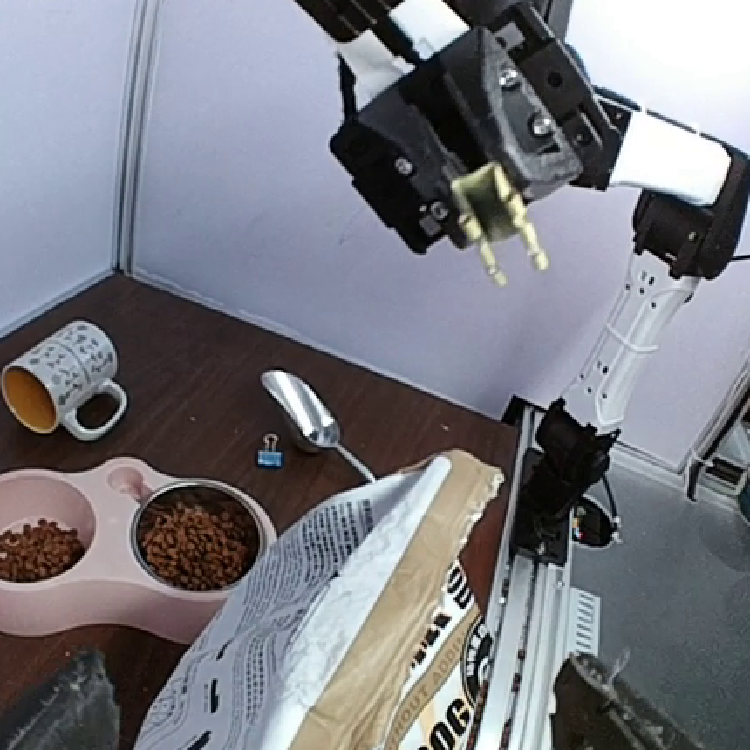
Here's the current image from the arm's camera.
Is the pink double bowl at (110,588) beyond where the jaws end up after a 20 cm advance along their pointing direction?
Yes.

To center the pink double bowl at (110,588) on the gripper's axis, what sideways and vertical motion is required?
Shift 18.0 cm to the left and 23.7 cm down.

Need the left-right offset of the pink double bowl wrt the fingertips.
Best guess: 18.0 cm to the left.

